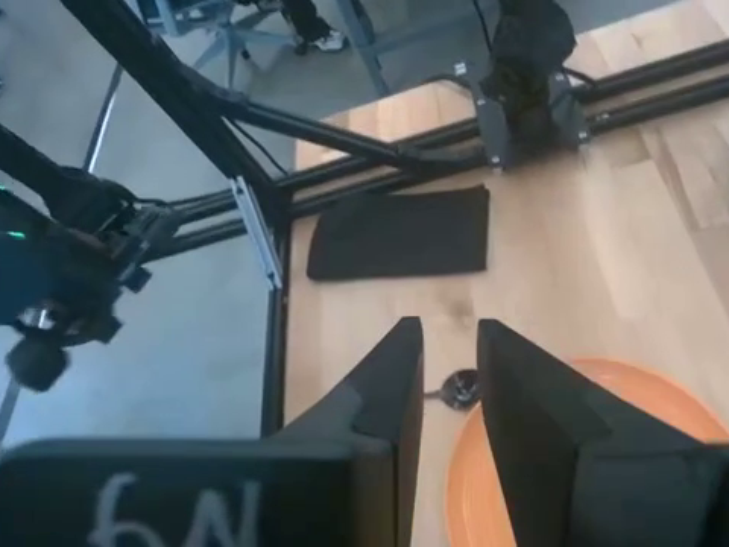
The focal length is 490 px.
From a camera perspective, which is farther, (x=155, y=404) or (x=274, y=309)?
(x=155, y=404)

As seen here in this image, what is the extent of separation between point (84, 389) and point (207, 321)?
62.2 centimetres

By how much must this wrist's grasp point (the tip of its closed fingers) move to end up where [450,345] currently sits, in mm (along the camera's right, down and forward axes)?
(79, 63, 445)

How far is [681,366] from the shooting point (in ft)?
1.46

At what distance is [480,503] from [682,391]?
0.690 ft

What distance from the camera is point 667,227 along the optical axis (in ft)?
1.70

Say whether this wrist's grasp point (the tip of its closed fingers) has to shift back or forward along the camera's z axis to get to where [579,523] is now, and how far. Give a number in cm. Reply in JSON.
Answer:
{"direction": "back", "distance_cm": 5.2}

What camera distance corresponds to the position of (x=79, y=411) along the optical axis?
2107mm

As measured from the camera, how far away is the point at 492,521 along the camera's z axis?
1.451 feet

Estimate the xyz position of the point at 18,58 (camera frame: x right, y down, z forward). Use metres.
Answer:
(-2.989, -1.867, 4.485)

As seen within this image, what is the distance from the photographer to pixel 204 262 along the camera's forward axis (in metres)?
2.27

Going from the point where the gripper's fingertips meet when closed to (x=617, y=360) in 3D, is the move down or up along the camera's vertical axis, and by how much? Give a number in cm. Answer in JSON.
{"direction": "down", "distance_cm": 6.6}

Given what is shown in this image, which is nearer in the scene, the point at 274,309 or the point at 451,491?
the point at 451,491

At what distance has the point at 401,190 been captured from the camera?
0.69 m

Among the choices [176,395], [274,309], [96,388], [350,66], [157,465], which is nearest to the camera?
[157,465]

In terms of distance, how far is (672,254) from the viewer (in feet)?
1.64

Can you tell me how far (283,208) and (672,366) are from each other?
21.37 inches

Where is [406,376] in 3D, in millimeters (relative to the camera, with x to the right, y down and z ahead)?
(7, 16, 79)

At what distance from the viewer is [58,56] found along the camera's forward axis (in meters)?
4.15

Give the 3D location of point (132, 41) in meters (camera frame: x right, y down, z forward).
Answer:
(-0.225, -0.226, 0.497)

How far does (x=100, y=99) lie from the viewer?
345.8 centimetres

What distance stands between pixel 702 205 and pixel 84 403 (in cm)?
230.4

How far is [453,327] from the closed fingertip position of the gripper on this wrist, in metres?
0.47

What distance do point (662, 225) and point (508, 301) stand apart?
0.19 metres

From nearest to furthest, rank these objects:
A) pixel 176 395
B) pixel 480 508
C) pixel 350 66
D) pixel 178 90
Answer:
pixel 480 508
pixel 178 90
pixel 176 395
pixel 350 66

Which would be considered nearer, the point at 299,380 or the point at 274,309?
the point at 299,380

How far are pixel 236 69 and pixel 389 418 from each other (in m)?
3.32
